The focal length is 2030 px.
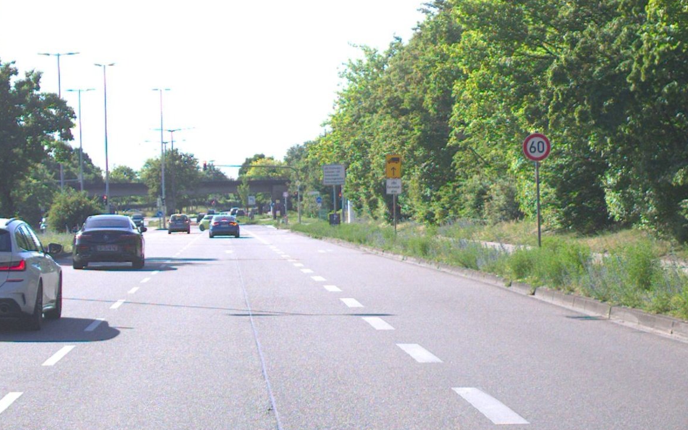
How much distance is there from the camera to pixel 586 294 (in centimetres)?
3270

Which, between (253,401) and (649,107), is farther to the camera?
(649,107)

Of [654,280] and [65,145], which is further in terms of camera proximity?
[65,145]

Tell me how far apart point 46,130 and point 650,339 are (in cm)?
4460

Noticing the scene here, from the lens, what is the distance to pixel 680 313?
85.7 ft

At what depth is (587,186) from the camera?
202 feet

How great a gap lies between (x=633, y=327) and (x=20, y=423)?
13.0 m

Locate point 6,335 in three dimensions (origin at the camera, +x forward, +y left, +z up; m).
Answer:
(24.35, 4.06, -1.44)

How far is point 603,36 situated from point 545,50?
7.71 m

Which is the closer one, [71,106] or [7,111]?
[7,111]

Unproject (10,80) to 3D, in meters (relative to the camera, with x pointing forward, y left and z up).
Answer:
(66.17, 10.90, 4.40)

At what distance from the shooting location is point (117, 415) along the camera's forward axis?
15.0m

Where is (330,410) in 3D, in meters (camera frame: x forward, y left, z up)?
(15.42, 0.10, -1.48)

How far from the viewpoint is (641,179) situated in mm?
52658

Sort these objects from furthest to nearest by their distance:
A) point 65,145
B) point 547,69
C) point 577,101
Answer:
point 65,145
point 547,69
point 577,101

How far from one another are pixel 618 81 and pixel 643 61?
2.36 feet

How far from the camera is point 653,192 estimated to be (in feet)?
171

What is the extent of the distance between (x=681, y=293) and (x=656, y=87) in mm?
19331

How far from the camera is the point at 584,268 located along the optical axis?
34659 millimetres

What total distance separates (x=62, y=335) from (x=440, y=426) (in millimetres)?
11202

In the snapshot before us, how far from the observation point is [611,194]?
62458 mm

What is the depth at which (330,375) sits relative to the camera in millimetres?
18576

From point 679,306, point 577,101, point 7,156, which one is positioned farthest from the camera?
point 7,156
